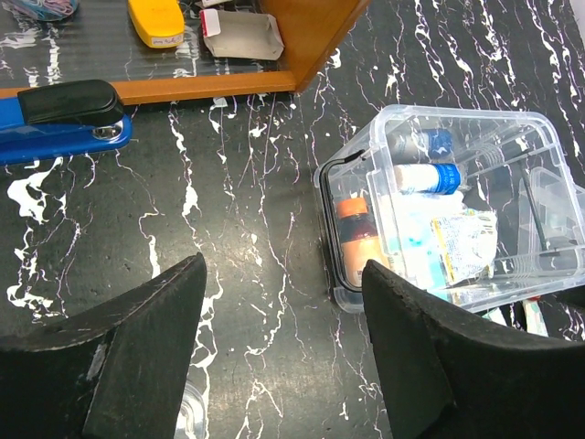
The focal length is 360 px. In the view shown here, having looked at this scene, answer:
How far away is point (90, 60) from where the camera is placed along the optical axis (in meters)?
0.32

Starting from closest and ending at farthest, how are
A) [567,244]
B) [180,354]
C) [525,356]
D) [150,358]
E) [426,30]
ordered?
1. [525,356]
2. [150,358]
3. [180,354]
4. [567,244]
5. [426,30]

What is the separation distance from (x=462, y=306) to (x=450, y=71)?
1.210 feet

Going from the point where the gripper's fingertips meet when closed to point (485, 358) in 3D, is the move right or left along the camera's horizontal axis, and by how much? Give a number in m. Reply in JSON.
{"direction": "right", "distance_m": 0.033}

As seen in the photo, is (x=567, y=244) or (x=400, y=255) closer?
(x=400, y=255)

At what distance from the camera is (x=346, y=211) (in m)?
0.35

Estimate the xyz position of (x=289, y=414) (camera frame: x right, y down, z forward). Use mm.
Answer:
(3, 171, 316)

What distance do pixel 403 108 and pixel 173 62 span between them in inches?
8.82

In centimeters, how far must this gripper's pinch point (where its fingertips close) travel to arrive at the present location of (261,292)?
18.9

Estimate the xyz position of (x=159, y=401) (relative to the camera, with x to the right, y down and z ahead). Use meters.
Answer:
(-0.035, 0.050, 0.099)

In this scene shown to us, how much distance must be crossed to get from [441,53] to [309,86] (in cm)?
22.8

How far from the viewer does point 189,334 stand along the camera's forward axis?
5.03 inches

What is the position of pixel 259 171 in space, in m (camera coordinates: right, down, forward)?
(-0.026, -0.050, 0.357)

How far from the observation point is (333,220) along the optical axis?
0.29m

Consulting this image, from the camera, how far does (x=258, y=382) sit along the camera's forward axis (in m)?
0.31

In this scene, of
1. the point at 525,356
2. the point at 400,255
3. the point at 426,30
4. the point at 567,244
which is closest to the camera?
the point at 525,356

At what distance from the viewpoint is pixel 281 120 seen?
0.38 metres

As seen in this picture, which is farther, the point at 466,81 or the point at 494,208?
the point at 466,81

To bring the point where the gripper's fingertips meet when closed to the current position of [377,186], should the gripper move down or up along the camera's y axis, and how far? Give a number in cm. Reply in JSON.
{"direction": "up", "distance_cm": 4.5}

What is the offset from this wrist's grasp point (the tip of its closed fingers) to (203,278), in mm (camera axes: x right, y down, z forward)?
(-33, 5, 1)

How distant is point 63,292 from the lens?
276mm

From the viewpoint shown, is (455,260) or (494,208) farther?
(494,208)

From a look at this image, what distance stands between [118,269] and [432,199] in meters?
0.34

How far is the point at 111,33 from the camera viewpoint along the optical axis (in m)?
0.33

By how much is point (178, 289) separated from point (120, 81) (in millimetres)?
259

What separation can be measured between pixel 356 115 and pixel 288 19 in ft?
0.42

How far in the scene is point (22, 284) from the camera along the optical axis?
267 millimetres
